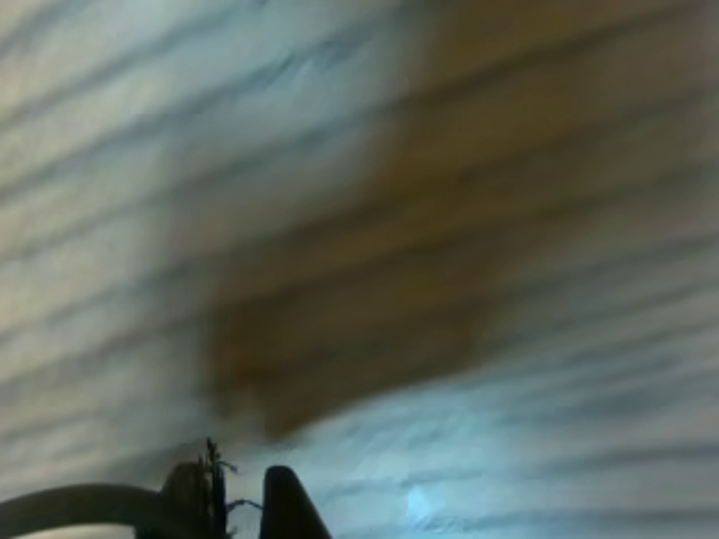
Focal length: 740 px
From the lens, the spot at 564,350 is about 3.9 inches away.
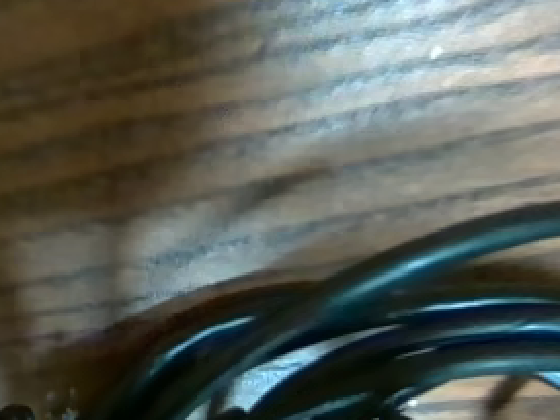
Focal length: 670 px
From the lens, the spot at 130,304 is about 3.9 inches away.
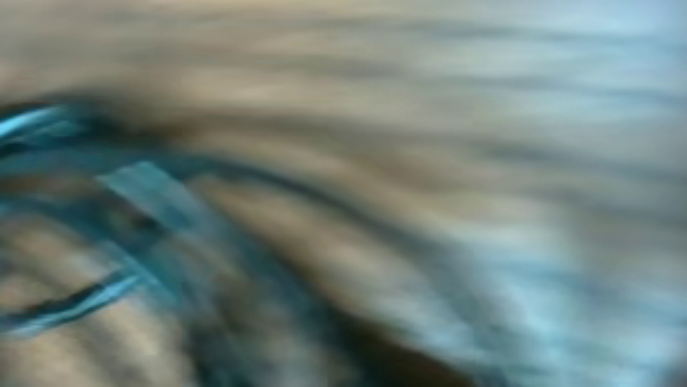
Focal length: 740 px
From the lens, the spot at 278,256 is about 4.6 inches away.
